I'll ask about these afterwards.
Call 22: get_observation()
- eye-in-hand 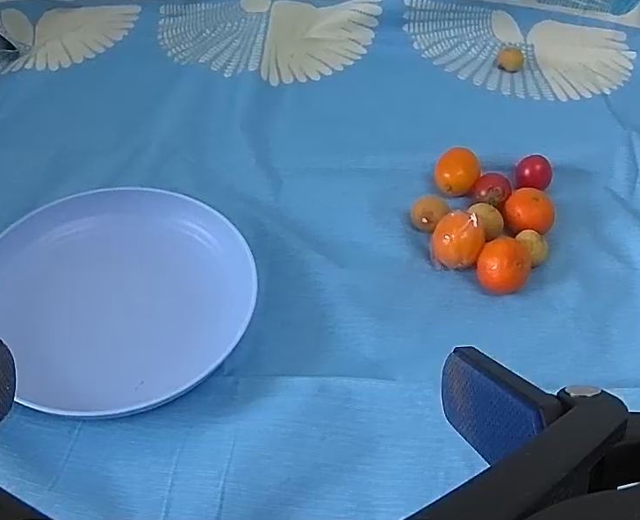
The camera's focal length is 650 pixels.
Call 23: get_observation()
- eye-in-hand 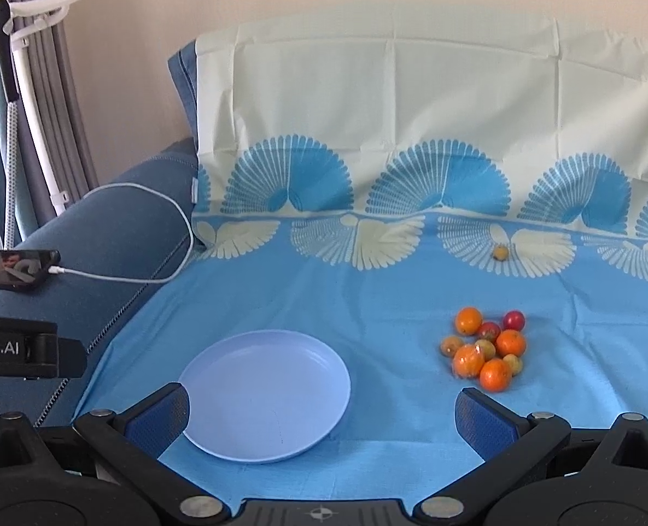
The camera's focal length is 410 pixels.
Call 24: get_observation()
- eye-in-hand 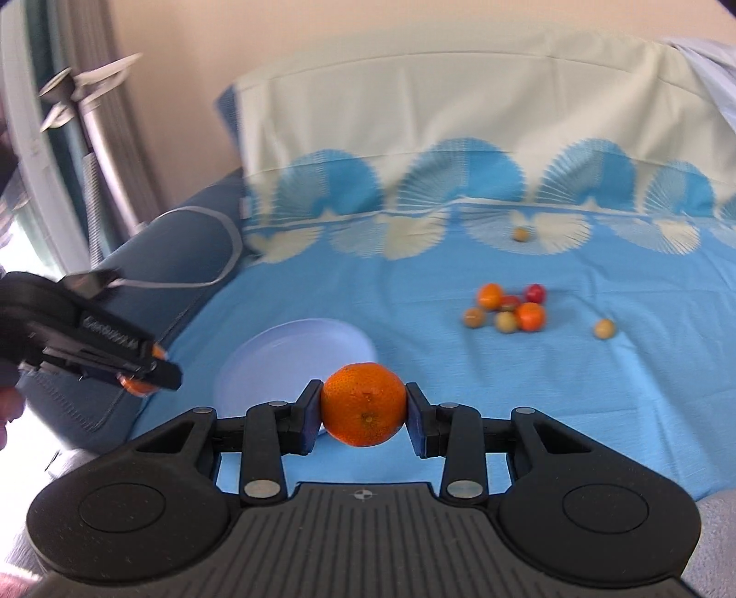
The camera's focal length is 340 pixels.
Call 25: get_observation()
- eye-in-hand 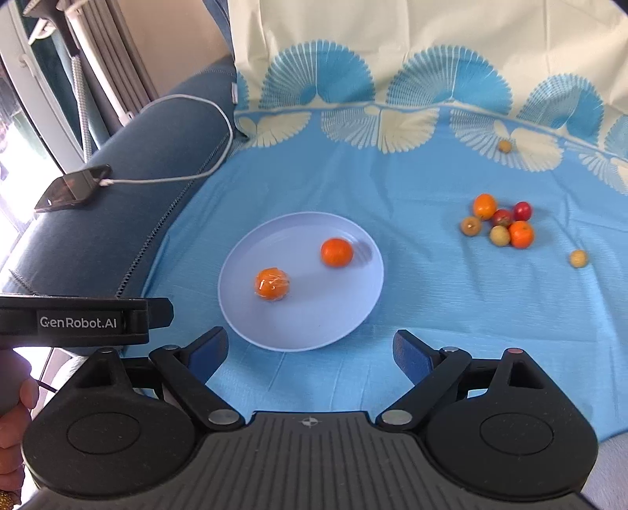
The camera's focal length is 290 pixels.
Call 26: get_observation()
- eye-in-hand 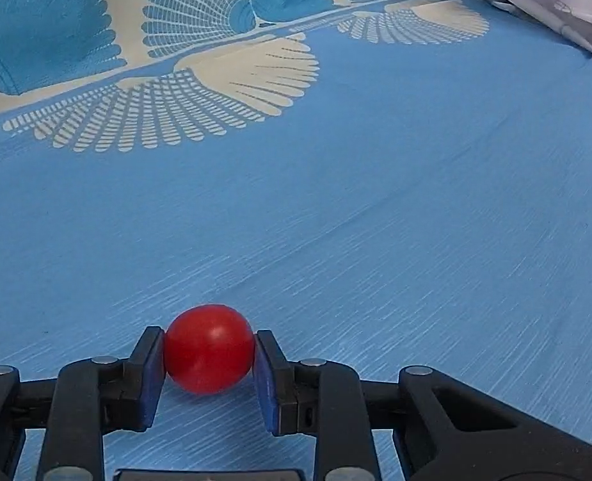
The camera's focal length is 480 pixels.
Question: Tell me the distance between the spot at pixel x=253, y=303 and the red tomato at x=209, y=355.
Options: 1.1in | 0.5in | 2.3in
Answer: 2.3in

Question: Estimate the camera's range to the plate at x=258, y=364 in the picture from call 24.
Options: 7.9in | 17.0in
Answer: 17.0in

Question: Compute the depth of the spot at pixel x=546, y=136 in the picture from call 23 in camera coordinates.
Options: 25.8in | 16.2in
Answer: 25.8in

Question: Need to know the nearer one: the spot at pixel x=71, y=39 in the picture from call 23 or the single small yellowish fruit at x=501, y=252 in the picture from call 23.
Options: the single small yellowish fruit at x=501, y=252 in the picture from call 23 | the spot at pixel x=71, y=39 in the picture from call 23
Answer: the single small yellowish fruit at x=501, y=252 in the picture from call 23

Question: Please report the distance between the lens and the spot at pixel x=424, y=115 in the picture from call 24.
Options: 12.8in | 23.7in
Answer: 23.7in

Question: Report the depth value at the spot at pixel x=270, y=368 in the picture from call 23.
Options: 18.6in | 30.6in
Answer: 18.6in

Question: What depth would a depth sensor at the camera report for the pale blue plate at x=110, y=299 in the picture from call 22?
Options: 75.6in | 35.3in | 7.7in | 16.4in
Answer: 16.4in

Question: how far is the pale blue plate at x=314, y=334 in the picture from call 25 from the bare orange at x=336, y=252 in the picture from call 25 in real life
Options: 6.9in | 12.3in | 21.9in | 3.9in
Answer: 3.9in

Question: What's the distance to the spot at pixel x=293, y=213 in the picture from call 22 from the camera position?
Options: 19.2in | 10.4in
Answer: 19.2in

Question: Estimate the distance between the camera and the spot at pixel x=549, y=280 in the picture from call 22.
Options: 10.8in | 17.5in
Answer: 17.5in

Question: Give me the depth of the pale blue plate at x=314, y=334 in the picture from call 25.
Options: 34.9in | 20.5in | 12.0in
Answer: 12.0in

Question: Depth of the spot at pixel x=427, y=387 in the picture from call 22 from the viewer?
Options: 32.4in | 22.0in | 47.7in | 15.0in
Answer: 15.0in

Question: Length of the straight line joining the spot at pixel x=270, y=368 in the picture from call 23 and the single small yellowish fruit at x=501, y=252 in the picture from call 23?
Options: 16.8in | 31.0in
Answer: 16.8in

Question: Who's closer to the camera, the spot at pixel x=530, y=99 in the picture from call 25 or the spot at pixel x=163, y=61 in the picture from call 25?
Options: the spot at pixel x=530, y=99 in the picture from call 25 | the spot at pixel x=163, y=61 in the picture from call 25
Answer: the spot at pixel x=530, y=99 in the picture from call 25

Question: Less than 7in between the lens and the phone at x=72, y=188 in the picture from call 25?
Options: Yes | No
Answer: No

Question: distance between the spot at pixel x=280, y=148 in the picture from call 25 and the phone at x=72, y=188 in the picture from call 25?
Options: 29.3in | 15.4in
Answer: 15.4in

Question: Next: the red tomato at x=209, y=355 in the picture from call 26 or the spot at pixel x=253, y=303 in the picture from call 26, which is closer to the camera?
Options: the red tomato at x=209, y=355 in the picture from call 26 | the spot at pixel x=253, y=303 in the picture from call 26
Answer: the red tomato at x=209, y=355 in the picture from call 26

